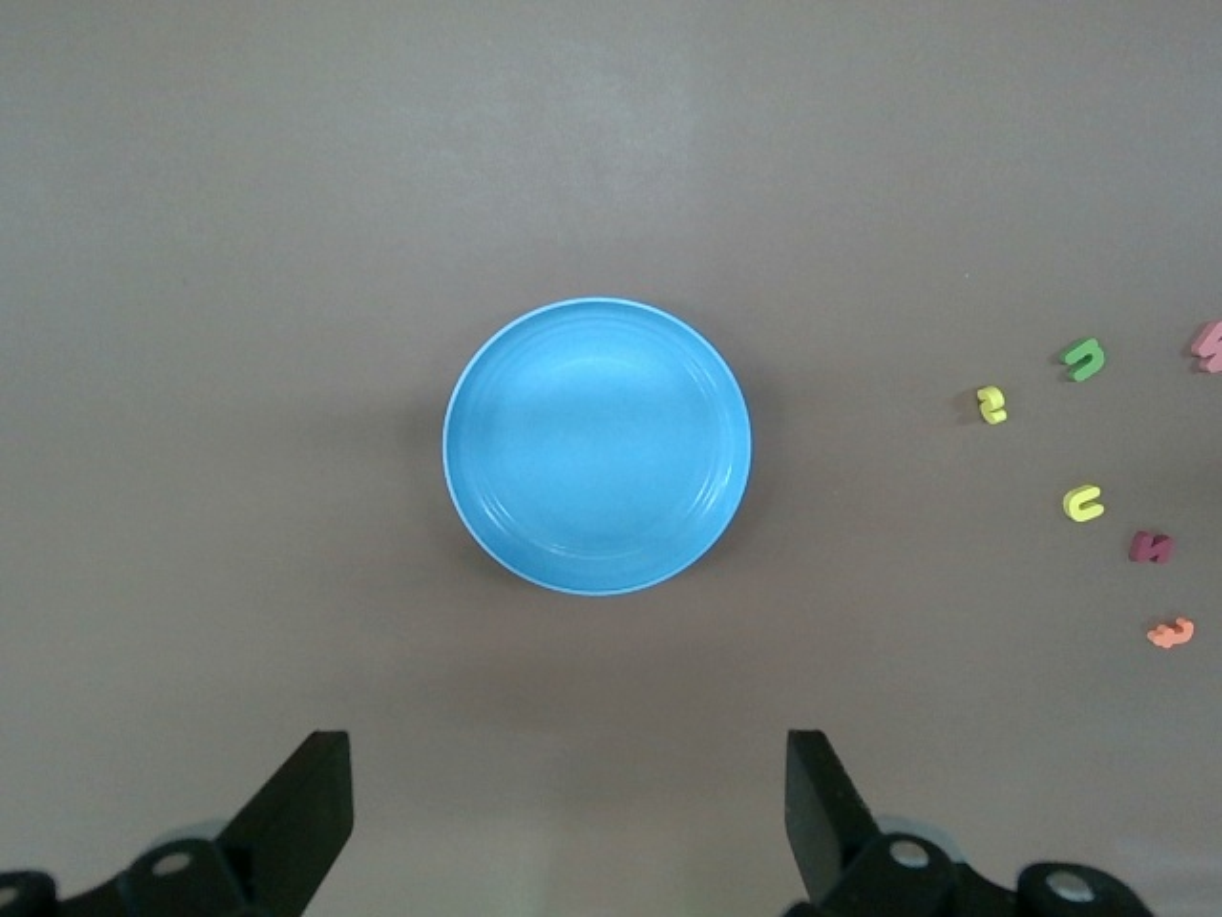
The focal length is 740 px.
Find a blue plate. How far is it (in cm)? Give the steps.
Position in the image: (596, 447)
Edges: (443, 447), (749, 447)
Apparent span = 749 - 443 = 306 px
Real span ≈ 19.4 cm
Depth = focal length * real span / apparent span = 740 * 19.4 / 306 = 46.9 cm
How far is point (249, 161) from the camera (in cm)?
43.5
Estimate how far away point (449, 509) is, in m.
0.500
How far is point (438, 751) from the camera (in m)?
0.549
